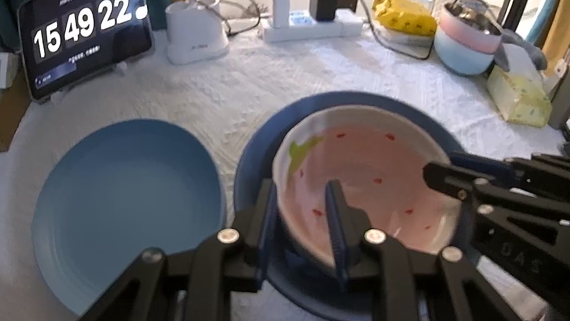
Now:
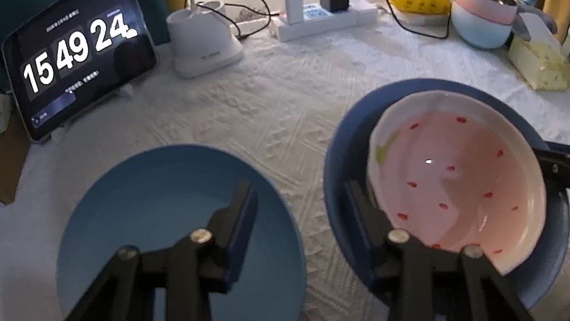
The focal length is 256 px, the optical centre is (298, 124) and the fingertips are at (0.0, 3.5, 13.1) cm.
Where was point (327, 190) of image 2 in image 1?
[239, 177]
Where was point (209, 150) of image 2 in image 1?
[176, 128]
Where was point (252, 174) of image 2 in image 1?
[204, 153]
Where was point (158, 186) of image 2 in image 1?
[130, 151]
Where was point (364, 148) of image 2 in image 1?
[277, 146]
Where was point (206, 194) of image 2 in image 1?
[168, 166]
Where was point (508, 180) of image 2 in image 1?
[428, 201]
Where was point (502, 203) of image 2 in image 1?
[418, 221]
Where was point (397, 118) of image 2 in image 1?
[320, 125]
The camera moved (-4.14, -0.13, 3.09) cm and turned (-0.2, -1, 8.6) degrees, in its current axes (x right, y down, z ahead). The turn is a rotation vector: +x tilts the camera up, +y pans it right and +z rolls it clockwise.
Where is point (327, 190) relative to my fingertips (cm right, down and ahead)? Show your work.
In image 1: (239, 177)
Lens distortion: small
With the camera's turn undone = (239, 177) rotated by (0.2, 1, -8.6) degrees = (252, 184)
Parallax in x = 252 - 327 = -75 px
Pixels from centre = 252 - 298 = -46 px
Depth = (focal length * move right - pixels from centre * move ahead) / parallax = (256 * (-4.14) - (-46) * 3.09) / (-75) = (-1059.84 - (-142.14)) / (-75) = -917.7 / (-75) = 12.2 cm
Right of the camera = (x - centre x) * depth / focal length = (327 - 298) * 12.2 / 256 = 1.4 cm
Down from the camera = (y - centre y) * depth / focal length = (190 - 124) * 12.2 / 256 = 3.1 cm
From the fingertips = (right, down, depth) - fingertips = (1.4, 3.1, 12.2) - (0.0, 3.5, 13.1) = (1.4, -0.4, -0.9) cm
If I closed now, would that point be between the fingertips? yes
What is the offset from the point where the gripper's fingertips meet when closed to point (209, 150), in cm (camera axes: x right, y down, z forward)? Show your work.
In image 1: (176, 128)
Lens distortion: too large to triangulate
Depth ~ 18.7 cm
Right of the camera ~ -6.8 cm
Down from the camera ~ 1.9 cm
From the fingertips = (right, down, depth) - fingertips = (-6.8, 1.9, 18.7) - (0.0, 3.5, 13.1) = (-6.8, -1.6, 5.6) cm
If I closed now, would that point be between the fingertips? no
